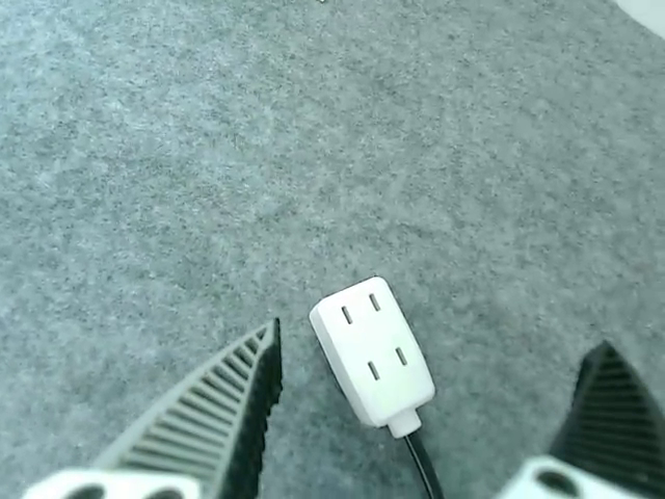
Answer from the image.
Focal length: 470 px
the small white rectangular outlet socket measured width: 2.7 centimetres
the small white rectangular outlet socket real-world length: 4.8 centimetres
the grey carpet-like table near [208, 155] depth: 16.3 centimetres
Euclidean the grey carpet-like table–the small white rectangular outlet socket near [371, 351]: 8.6 centimetres
